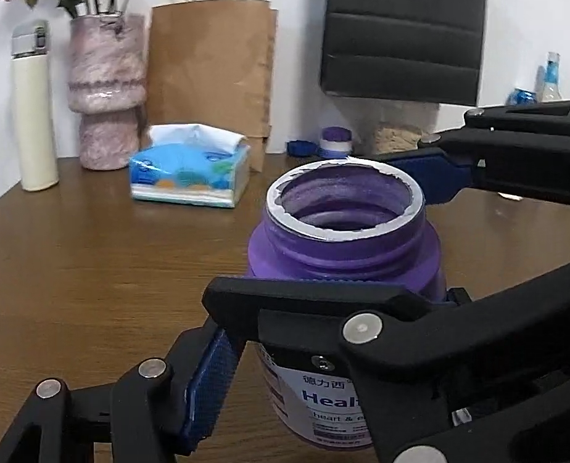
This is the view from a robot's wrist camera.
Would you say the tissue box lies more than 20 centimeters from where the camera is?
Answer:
Yes.
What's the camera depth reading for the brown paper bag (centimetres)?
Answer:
Depth: 52.7 centimeters.
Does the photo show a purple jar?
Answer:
Yes.
